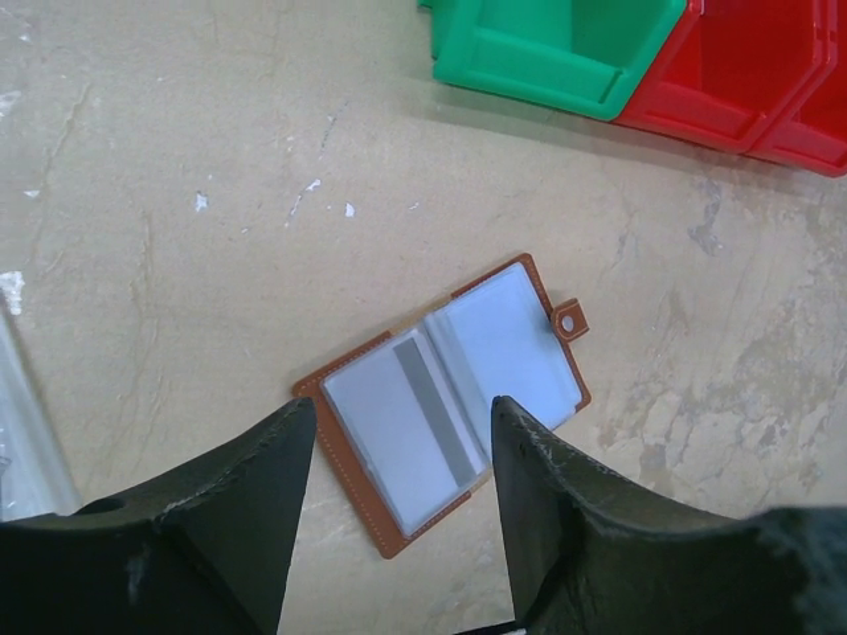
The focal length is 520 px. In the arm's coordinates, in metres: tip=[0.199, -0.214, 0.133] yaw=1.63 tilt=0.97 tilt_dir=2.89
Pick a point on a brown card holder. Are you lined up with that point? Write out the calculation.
Brown card holder: at (569, 323)
Where the gripper would land, going straight down: (316, 389)
Error right in the image ≈ 0.143 m
Error up in the image ≈ 0.036 m
Image right, in the arm's axes = (cos(yaw), sin(yaw)) = (cos(1.63), sin(1.63)) = (-0.059, 0.998)
Image up, in the arm's axes = (-sin(yaw), cos(yaw)) = (-0.998, -0.059)
Move = error right · image right + error up · image up = 0.143 · (-0.059, 0.998) + 0.036 · (-0.998, -0.059) = (-0.044, 0.141) m
New position = tip + move = (0.199, -0.214) + (-0.044, 0.141) = (0.155, -0.073) m
Distance to move = √((-0.044)² + 0.141²) = 0.148 m
Lined up (within 0.02 m)? 0.148 ≥ 0.02, so no
